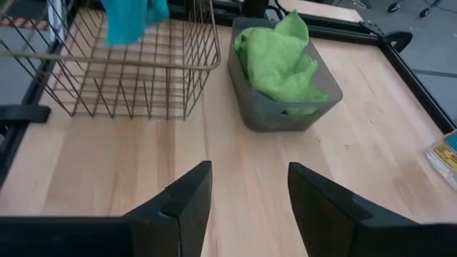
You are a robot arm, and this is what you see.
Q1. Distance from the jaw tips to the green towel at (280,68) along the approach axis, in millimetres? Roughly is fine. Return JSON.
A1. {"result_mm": 264}

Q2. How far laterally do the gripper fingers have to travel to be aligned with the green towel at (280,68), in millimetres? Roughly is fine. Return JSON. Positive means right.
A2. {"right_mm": 64}

